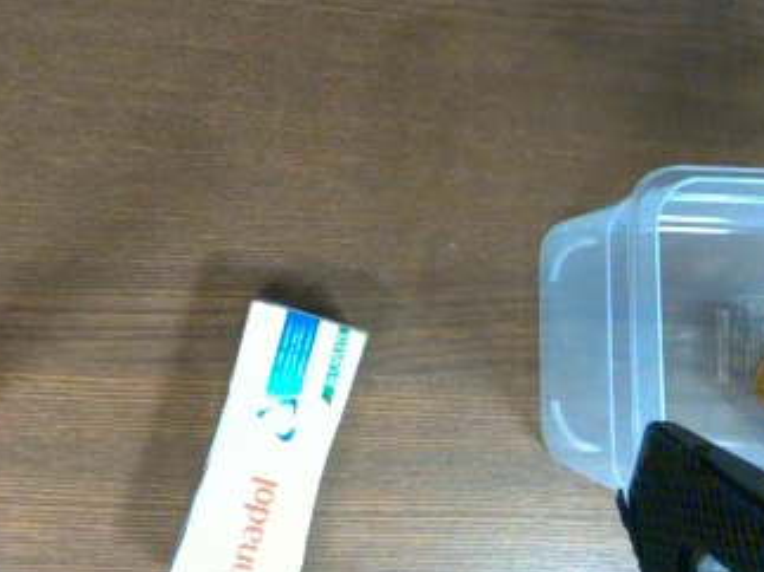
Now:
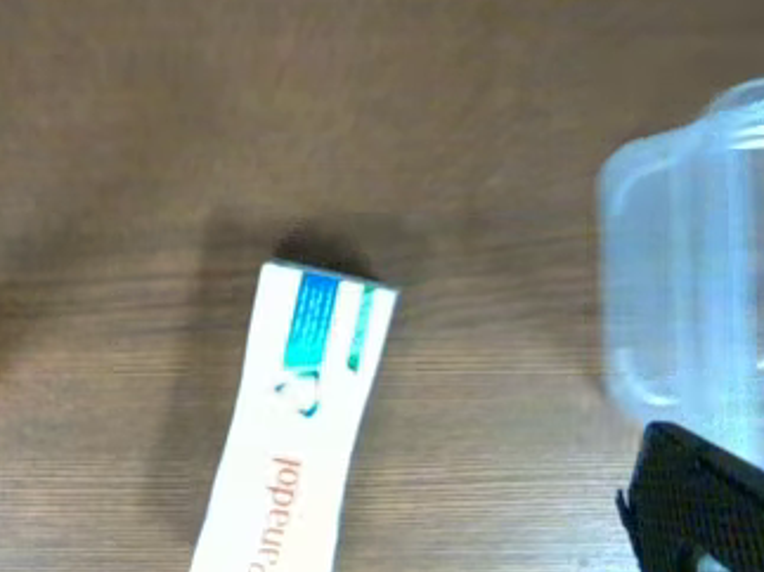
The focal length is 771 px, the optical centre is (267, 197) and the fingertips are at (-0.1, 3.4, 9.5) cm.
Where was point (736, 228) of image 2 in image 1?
[651, 299]
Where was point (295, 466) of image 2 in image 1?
[271, 486]
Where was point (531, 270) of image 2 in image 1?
[479, 326]
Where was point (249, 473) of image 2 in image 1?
[228, 492]
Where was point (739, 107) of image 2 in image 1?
[659, 188]
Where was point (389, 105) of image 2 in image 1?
[365, 173]
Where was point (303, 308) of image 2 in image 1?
[287, 342]
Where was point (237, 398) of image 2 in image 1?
[218, 425]
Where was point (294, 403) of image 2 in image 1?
[274, 427]
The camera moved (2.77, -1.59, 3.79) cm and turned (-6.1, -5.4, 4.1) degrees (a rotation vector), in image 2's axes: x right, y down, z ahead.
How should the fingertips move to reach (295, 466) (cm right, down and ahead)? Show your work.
Same point in image 1: (271, 486)
Lens distortion: small
Without the rotation = (271, 486) rotated by (6.1, 5.4, -4.1) degrees = (360, 394)
Disparity in y = 394 - 466 = -72 px
Pixels from centre = 394 - 197 = 197 px
Depth = (focal length * move down - pixels from centre * move ahead) / disparity = (771 * (-1.59) - 197 * 3.79) / (-72) = (-1225.89 - 746.63) / (-72) = -1972.52 / (-72) = 27.4 cm
Right of the camera = (x - centre x) * depth / focal length = (295 - 267) * 27.4 / 771 = 1.0 cm
Down from the camera = (y - centre y) * depth / focal length = (466 - 197) * 27.4 / 771 = 9.6 cm
From the fingertips = (right, down, depth) - fingertips = (1.0, 9.6, 27.4) - (-0.1, 3.4, 9.5) = (1.1, 6.2, 17.9) cm
Would the fingertips close on that exact spot? no
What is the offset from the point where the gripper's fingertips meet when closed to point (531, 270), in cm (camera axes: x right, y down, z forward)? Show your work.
Same point in image 1: (479, 326)
Lens distortion: small
Without the rotation = (479, 326) rotated by (6.1, 5.4, -4.1) degrees = (563, 227)
Disparity in y = 227 - 270 = -43 px
Pixels from centre = 227 - 197 = 30 px
Depth = (focal length * move down - pixels from centre * move ahead) / disparity = (771 * (-1.59) - 30 * 3.79) / (-43) = (-1225.89 - 113.7) / (-43) = -1339.59 / (-43) = 31.2 cm
Right of the camera = (x - centre x) * depth / focal length = (531 - 267) * 31.2 / 771 = 10.7 cm
Down from the camera = (y - centre y) * depth / focal length = (270 - 197) * 31.2 / 771 = 3.0 cm
From the fingertips = (right, down, depth) - fingertips = (10.7, 3.0, 31.2) - (-0.1, 3.4, 9.5) = (10.8, -0.4, 21.7) cm
Would the fingertips close on that exact spot? no
